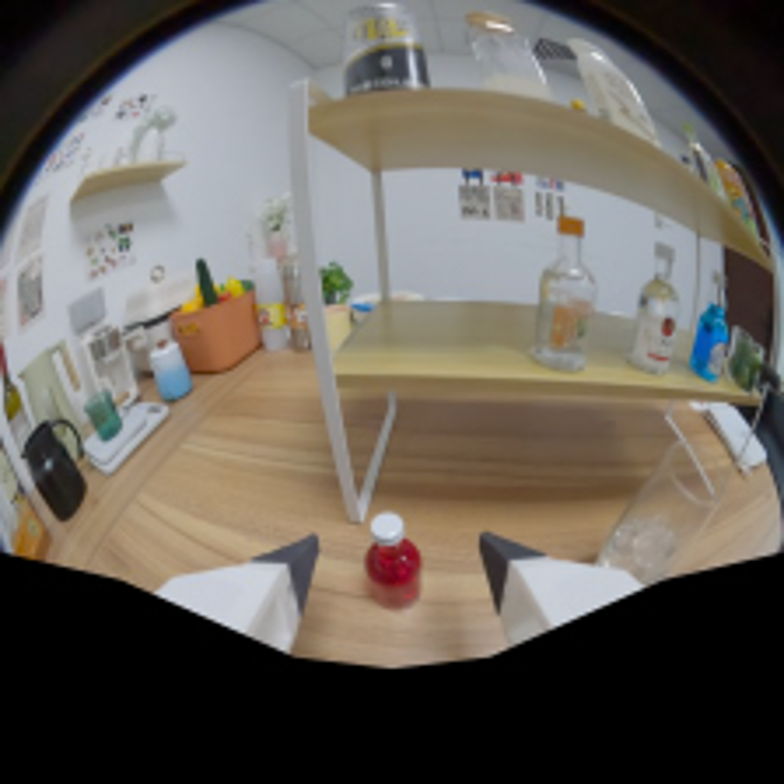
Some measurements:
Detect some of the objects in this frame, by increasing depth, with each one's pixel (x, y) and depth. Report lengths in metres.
clear glass bottle: [568, 292], 0.149 m
red bottle: [393, 561], 0.166 m
blue white bottle: [173, 376], 0.480 m
orange basket: [211, 341], 0.548 m
clear glass bottle: [292, 271], 0.580 m
green potted plant: [337, 285], 1.285 m

